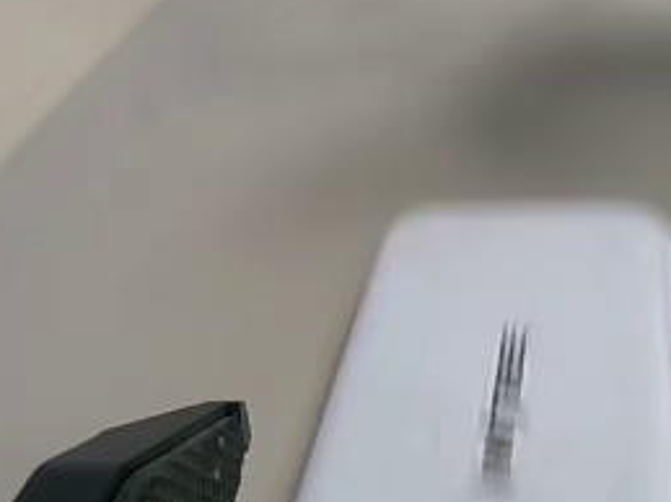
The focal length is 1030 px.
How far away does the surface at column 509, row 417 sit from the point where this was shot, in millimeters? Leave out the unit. 211
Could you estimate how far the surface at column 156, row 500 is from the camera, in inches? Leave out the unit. 3.2
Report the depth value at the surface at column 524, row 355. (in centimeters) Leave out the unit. 22.8
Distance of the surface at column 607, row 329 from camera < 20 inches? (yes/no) yes
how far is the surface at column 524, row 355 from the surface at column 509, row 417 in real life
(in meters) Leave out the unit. 0.022
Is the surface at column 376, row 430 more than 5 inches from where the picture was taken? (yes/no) yes
